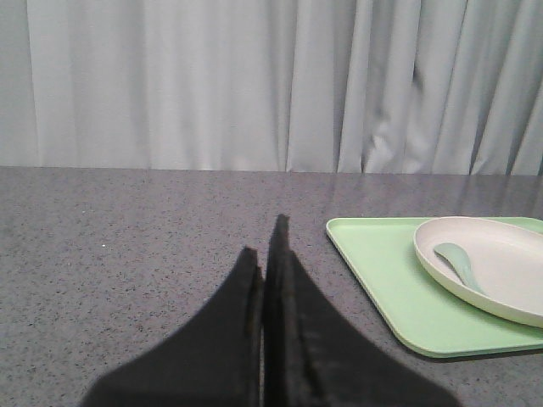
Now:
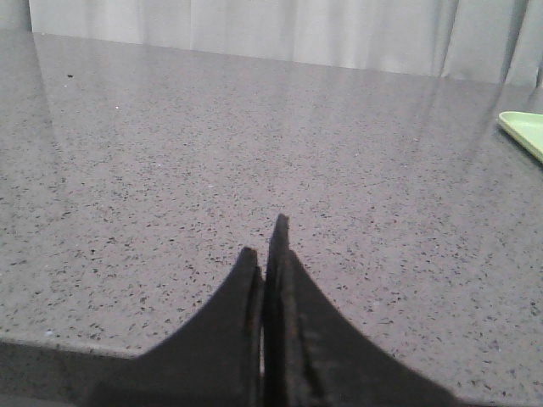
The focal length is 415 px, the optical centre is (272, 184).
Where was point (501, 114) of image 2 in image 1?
[328, 223]
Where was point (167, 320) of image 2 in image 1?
out of view
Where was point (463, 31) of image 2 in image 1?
[298, 135]
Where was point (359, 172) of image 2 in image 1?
hidden
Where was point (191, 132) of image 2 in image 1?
[39, 300]
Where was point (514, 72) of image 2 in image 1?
[343, 162]
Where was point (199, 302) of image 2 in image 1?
out of view
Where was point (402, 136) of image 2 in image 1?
hidden
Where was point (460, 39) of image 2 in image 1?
[296, 140]
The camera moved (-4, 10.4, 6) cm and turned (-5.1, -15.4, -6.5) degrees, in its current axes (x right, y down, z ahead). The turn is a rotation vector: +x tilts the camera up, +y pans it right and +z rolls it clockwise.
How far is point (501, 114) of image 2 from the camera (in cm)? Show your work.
Same point in image 1: (328, 223)
Lens distortion: small
Corrected for the turn = (328, 223) rotated by (5.1, 15.4, 6.5) degrees = (445, 201)
Shift in y = 201 - 114 = 87 px
Pixels from centre = 201 - 184 = 17 px
Depth = (focal length * move down - pixels from centre * move ahead) / shift = (415 * 10.4 - 17 * 6) / 87 = (4316 - 102) / 87 = 4214 / 87 = 48.4 cm
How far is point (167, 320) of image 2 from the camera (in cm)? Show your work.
Same point in image 1: out of view, so can't triangulate
Depth: about 19.2 cm
